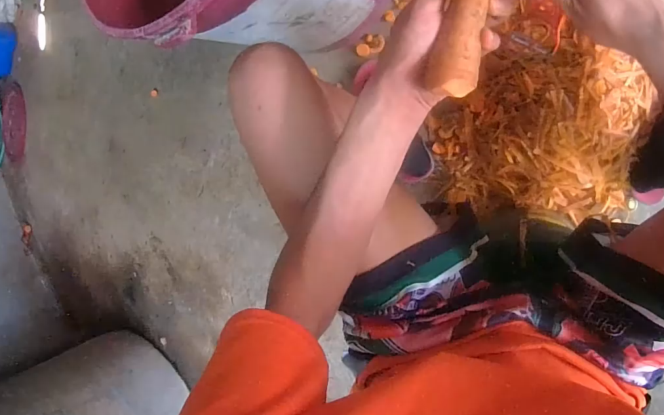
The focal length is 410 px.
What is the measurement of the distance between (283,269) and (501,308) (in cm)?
22.9

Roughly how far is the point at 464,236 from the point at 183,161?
0.898m

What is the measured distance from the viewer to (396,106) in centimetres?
31.9

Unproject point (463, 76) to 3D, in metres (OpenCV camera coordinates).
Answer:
(0.094, -0.095, 0.274)

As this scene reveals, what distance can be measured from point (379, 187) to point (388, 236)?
8.5cm

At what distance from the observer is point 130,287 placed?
1.373 meters

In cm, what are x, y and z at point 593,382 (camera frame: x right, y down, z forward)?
(25.0, 19.2, 32.3)

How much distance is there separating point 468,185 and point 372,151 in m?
0.523

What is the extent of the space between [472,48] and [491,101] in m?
0.498

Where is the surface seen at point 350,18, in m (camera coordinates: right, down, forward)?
(0.023, -0.351, 0.703)

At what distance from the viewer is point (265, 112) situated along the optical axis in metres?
0.394

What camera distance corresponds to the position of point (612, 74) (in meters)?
0.533

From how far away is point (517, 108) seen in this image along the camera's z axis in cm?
68.4

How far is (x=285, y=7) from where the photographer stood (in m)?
0.526

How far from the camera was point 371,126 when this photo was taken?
0.323m

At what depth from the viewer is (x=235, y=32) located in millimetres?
546

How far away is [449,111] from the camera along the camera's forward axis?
2.558 ft
